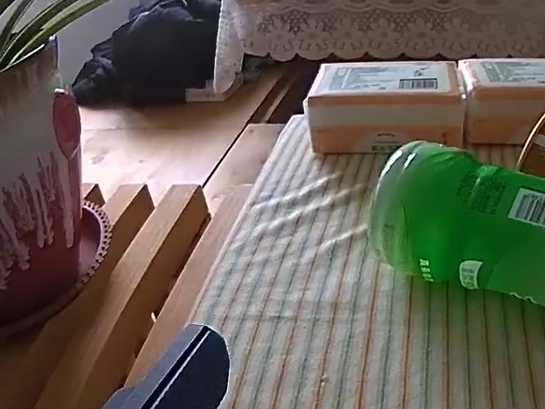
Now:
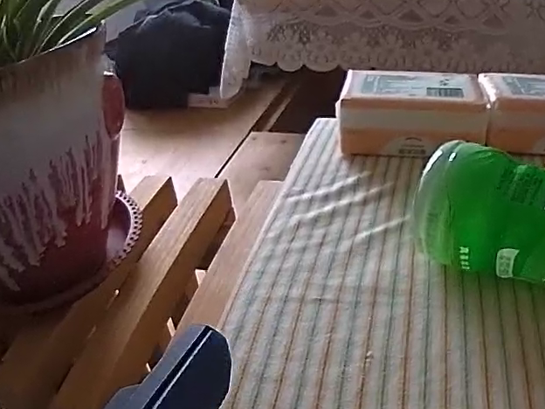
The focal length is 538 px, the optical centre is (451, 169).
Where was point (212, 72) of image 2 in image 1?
[206, 66]
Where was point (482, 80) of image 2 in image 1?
[460, 68]
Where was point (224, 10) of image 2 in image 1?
[215, 3]
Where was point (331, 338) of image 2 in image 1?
[286, 360]
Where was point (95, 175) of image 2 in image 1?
[53, 196]
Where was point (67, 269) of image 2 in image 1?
[36, 290]
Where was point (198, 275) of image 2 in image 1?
[171, 288]
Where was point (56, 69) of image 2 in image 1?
out of view
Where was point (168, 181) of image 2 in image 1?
[143, 189]
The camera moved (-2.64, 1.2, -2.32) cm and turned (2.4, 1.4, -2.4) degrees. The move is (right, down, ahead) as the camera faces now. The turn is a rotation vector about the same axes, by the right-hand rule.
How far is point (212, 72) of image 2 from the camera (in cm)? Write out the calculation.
Same point in image 1: (206, 66)
Lens distortion: too large to triangulate
Depth ≈ 122.5 cm
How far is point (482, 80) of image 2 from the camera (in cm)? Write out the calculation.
Same point in image 1: (460, 68)
Lens distortion: small
With the camera's turn undone = (460, 68) rotated by (-2.4, -1.4, 2.4) degrees = (451, 91)
Disparity in x = 451 - 482 = -31 px
Pixels from centre = 451 - 451 = 0 px
Depth = (focal length × move right - pixels from centre × move ahead) / disparity = (538 × (-2.64) - 0 × (-2.32)) / (-31) = (-1420.32 - 0) / (-31) = -1420.32 / (-31) = 45.8 cm
